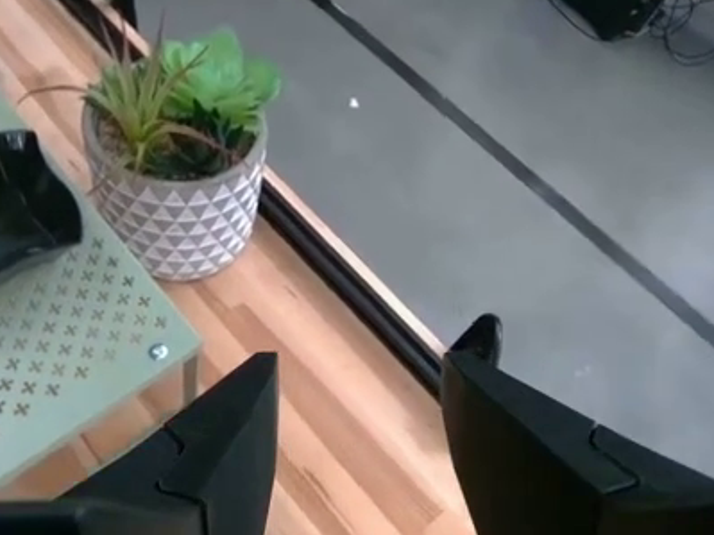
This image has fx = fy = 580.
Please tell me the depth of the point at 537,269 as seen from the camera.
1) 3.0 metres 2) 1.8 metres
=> 2)
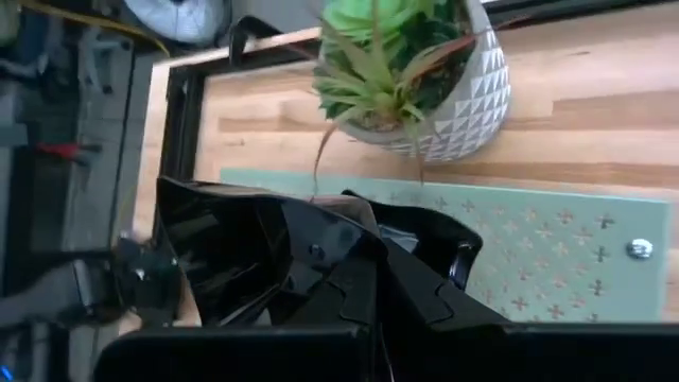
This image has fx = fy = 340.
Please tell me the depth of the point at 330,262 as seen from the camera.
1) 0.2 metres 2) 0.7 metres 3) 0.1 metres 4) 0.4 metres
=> 3)
